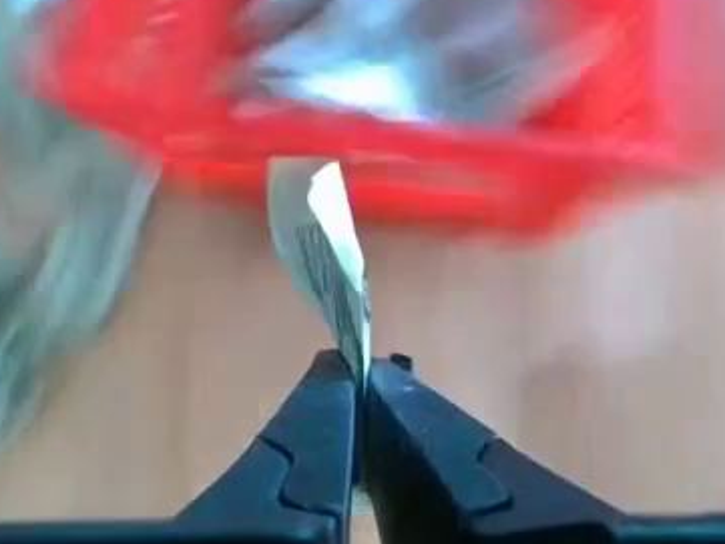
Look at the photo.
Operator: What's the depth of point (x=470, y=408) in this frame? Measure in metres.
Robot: 0.182 metres.
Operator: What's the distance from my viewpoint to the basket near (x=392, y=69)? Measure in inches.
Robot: 7.6 inches.
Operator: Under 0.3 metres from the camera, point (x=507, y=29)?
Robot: Yep.
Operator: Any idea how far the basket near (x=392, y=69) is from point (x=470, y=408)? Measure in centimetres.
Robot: 10.0 centimetres.
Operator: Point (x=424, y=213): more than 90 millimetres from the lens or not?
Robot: Yep.
